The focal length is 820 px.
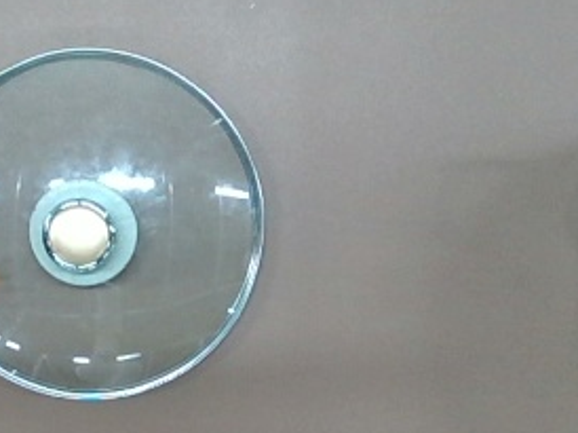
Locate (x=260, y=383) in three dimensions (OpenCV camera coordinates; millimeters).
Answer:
(-21, 117, 573)

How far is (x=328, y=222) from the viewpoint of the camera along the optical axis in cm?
57.7

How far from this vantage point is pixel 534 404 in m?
0.604

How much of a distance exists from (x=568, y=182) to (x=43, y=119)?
361 millimetres

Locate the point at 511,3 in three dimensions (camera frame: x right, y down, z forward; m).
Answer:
(0.144, -0.140, 0.591)

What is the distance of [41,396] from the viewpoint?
54.9 centimetres

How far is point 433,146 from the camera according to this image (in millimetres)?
586

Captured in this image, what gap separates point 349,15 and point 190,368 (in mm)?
260

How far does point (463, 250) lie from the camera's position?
0.592 meters

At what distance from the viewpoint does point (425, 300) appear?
23.19 inches

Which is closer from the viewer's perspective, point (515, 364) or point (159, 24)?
point (159, 24)

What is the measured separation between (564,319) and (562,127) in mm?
132

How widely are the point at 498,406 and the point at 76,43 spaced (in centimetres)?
38.7

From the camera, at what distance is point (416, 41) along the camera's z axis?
58.2 cm

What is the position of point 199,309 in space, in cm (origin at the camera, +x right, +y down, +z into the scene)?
(-6.3, 6.5, 56.3)

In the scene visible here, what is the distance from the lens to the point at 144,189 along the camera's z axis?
1.814 feet

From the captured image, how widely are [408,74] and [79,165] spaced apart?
0.755 feet

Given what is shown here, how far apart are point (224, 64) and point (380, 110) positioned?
0.110 metres

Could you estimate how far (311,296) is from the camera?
577 mm

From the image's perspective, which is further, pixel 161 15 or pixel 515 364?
pixel 515 364
